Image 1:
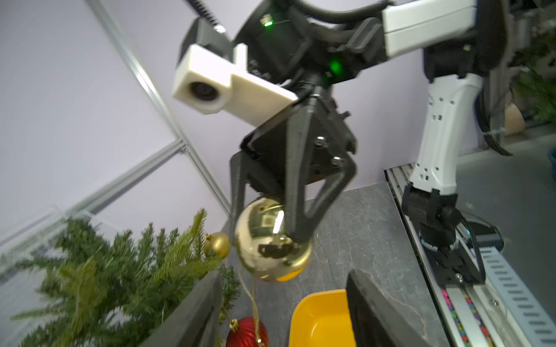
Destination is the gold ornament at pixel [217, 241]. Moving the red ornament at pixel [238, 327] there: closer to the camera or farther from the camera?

farther

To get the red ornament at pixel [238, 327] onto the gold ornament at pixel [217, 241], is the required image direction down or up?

up

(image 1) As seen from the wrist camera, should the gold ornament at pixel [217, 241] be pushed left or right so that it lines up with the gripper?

right

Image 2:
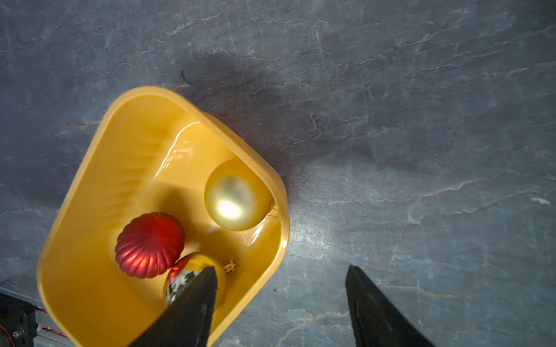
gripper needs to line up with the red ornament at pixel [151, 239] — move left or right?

left

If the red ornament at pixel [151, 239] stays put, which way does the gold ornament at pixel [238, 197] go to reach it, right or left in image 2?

left

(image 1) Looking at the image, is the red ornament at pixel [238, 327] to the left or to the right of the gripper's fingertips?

left

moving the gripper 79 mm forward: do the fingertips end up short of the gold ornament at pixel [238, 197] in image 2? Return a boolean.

False

